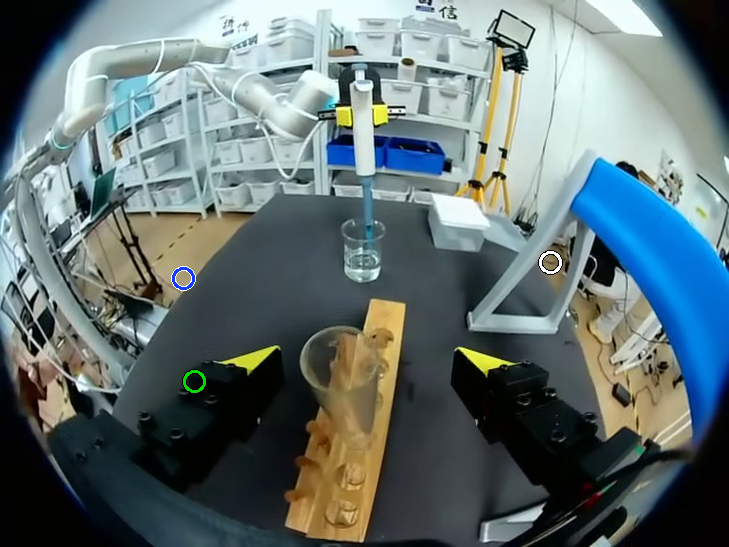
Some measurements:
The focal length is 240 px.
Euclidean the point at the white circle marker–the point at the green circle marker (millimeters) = 2458
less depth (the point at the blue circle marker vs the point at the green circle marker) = point at the green circle marker
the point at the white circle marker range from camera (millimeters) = 1780
